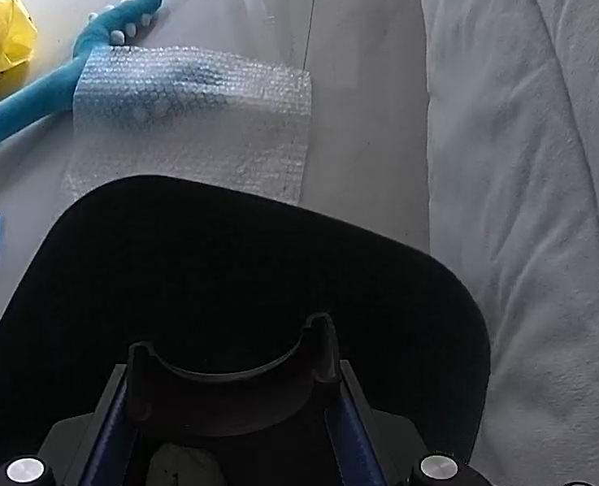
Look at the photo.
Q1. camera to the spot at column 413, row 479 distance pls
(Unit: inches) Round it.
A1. Approx. 3in.

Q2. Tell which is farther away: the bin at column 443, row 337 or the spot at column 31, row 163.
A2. The spot at column 31, row 163.

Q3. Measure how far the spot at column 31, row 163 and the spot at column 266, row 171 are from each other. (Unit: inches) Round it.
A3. Approx. 13in.

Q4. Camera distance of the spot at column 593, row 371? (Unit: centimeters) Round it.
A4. Approx. 11cm.

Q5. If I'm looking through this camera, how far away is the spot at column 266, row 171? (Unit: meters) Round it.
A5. Approx. 0.56m.

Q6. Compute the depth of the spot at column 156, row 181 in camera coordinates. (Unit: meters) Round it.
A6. Approx. 0.23m.

